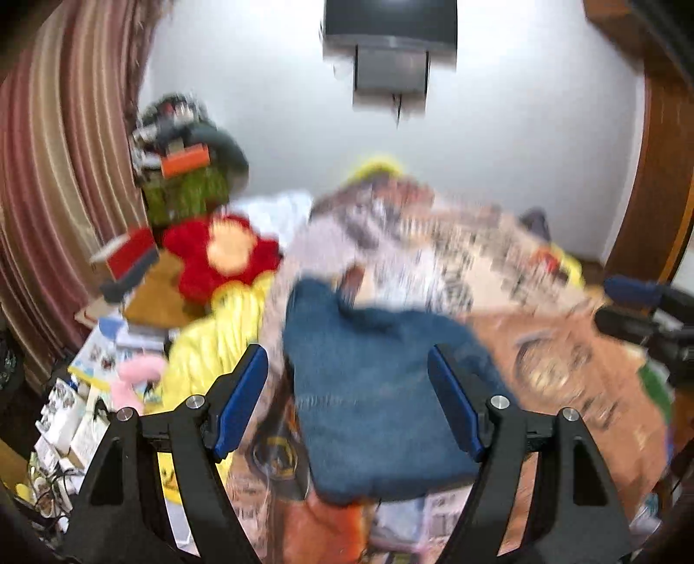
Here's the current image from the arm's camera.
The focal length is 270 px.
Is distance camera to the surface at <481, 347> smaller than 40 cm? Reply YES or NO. YES
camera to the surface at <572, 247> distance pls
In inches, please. 63.0 in
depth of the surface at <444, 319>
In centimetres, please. 34.4 cm
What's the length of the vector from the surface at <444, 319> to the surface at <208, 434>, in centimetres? 33.1 cm
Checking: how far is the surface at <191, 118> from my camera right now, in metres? 1.179 m
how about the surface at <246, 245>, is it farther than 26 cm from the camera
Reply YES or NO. YES
